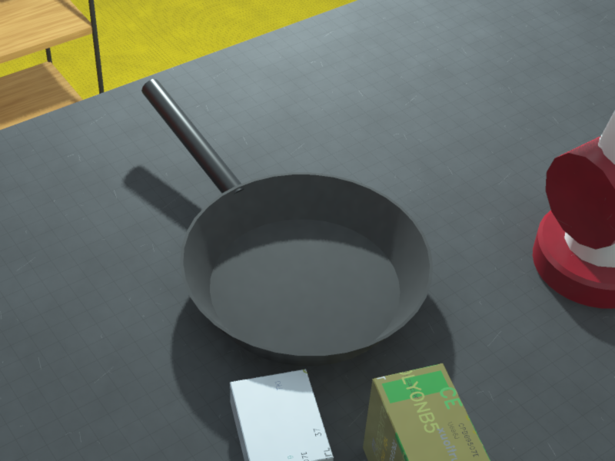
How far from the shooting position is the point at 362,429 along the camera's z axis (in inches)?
36.89

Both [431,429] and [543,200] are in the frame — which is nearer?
[431,429]

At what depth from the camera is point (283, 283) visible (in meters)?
1.05

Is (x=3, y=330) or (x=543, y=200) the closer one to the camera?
(x=3, y=330)

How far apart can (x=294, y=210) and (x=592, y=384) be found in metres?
0.34

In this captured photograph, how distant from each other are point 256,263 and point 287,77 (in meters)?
0.31

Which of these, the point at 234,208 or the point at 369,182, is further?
the point at 369,182

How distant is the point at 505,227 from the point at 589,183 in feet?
0.54

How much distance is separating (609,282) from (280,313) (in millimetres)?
315

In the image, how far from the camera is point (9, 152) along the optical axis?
1.17m

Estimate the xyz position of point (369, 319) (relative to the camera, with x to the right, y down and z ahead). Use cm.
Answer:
(5.9, 8.5, 102.2)

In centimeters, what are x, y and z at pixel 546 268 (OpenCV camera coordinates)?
(23.5, 3.7, 105.7)

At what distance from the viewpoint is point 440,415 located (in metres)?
0.83

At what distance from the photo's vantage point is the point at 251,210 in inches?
43.16

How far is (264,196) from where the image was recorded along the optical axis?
1.10 m

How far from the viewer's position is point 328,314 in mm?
1024

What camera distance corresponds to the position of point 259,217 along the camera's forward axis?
43.38 inches
